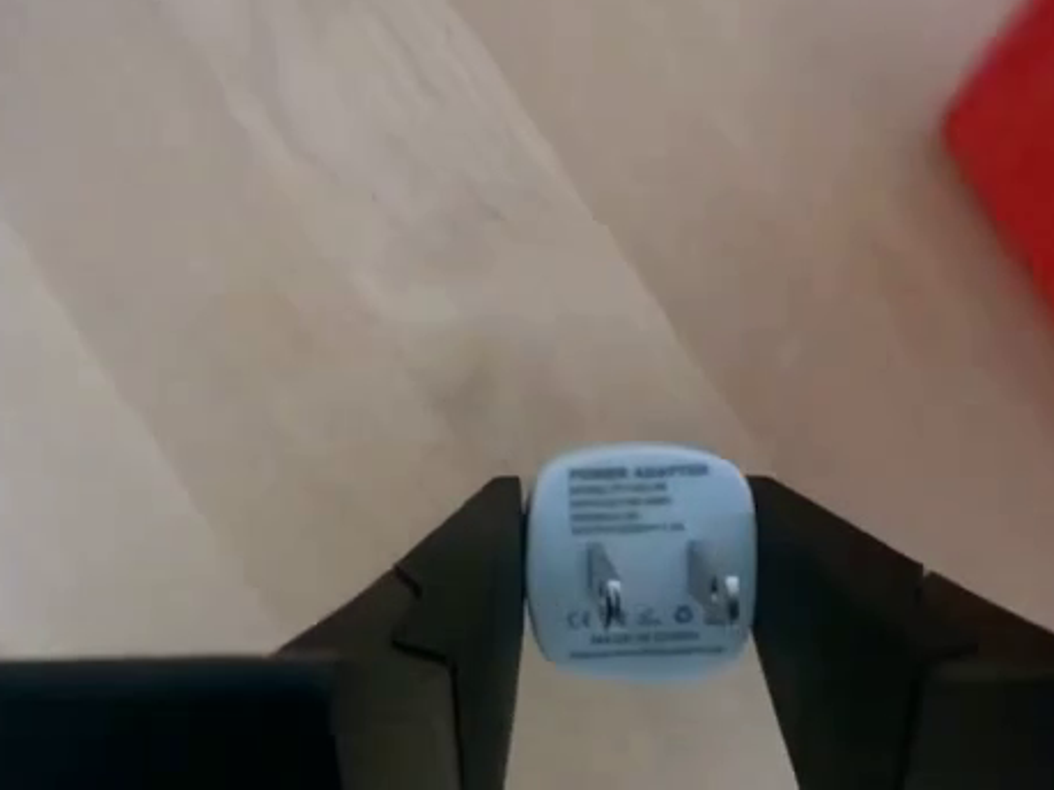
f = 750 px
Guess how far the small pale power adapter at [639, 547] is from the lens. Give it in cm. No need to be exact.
9cm

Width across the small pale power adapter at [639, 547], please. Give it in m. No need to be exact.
0.03m

